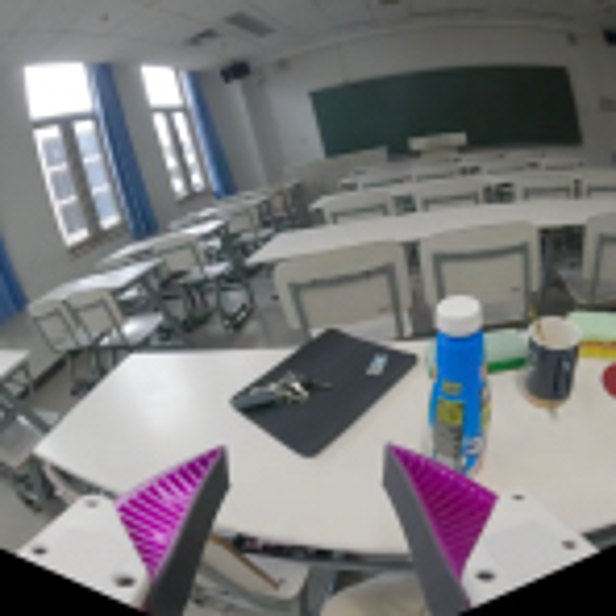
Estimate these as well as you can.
Query: Locate the dark cup and estimate the distance from the camera (feet). It may not be in the frame, in which case answer "NOT_FOUND".
Result: x=555, y=360, 1.2 feet
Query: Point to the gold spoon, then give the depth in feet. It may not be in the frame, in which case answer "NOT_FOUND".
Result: NOT_FOUND
Query: Give a pixel on a pale table, and its distance along the optical axis in feet. It may not be in the frame, in which case answer "NOT_FOUND".
Result: x=214, y=418, 1.9 feet
Query: Estimate the distance from the camera to the blackboard at pixel x=451, y=114. Measure in feet. It may not be in the frame, in which case answer "NOT_FOUND".
Result: approx. 15.5 feet
